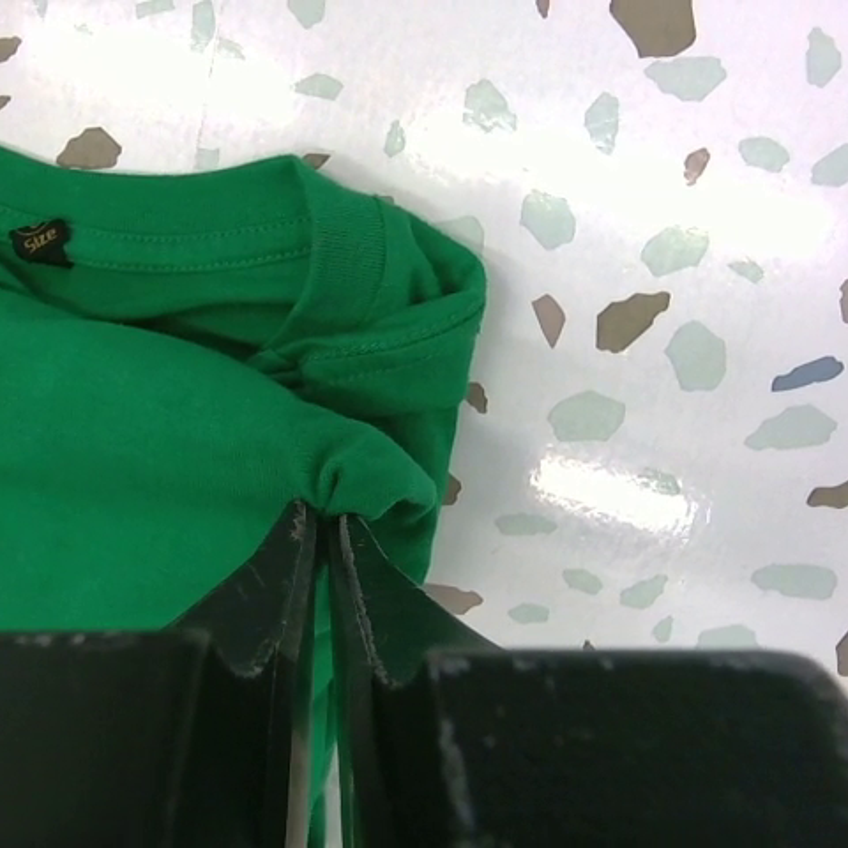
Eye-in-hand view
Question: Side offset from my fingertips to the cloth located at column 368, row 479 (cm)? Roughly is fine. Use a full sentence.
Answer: The lateral move that lines the hand up with the cloth located at column 368, row 479 is 1 centimeter right.

